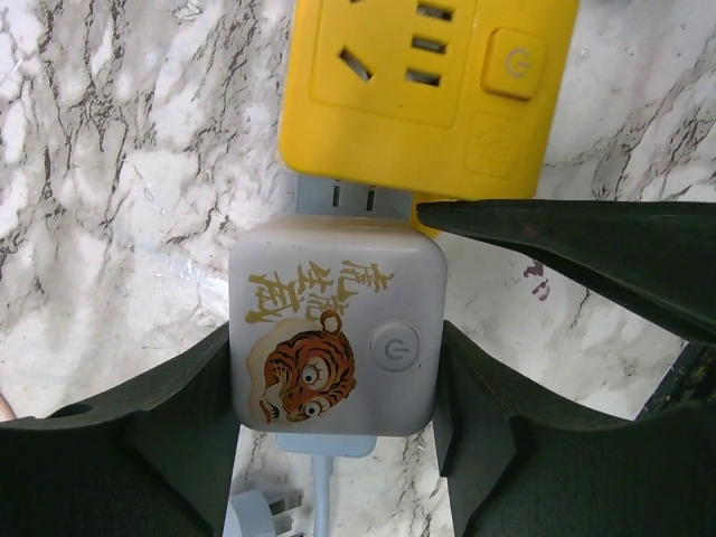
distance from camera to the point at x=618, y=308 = 21.3 centimeters
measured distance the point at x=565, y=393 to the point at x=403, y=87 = 18.8 centimeters
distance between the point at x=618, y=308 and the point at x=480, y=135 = 16.0 centimeters
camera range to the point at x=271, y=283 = 11.1 centimeters
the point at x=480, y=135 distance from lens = 9.6 centimeters
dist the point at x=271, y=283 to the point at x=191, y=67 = 11.6 centimeters
